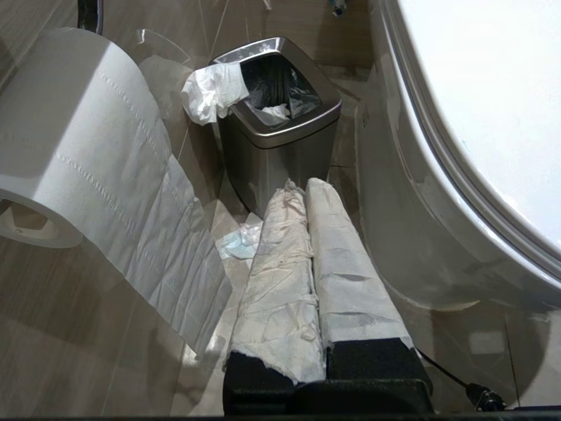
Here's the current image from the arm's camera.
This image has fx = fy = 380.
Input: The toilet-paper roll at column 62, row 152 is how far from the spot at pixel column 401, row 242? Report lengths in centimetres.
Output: 62.7
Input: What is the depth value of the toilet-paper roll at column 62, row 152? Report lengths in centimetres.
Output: 17.3
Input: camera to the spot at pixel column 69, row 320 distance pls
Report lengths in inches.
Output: 13.6
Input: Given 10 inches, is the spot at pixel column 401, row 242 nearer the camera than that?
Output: nope
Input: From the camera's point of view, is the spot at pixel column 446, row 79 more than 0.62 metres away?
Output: nope
